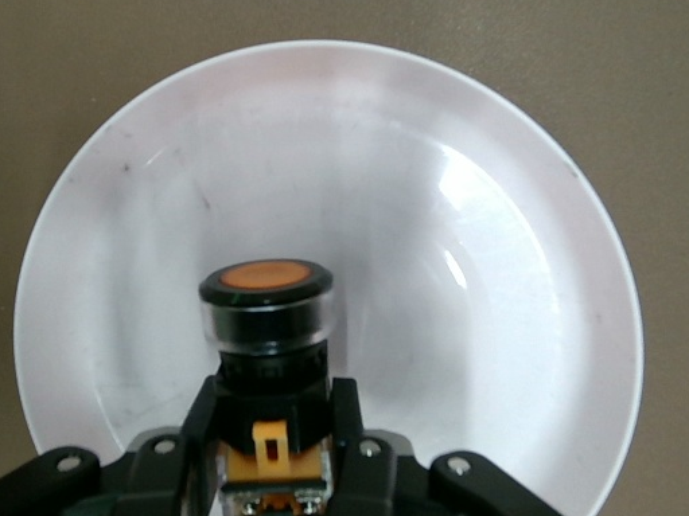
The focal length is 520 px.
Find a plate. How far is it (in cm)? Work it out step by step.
Position in the image: (366, 161)
Endpoints: (36, 226), (638, 307)
Span in pixels = √((638 − 36)² + (307 − 226)²) = 607 px
Real span ≈ 17.7 cm
Distance from the camera = focal length × real span ÷ span in pixels = 520 × 17.7 ÷ 607 = 15.2 cm
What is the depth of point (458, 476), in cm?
10.5
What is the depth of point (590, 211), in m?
0.143
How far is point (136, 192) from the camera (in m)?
0.163
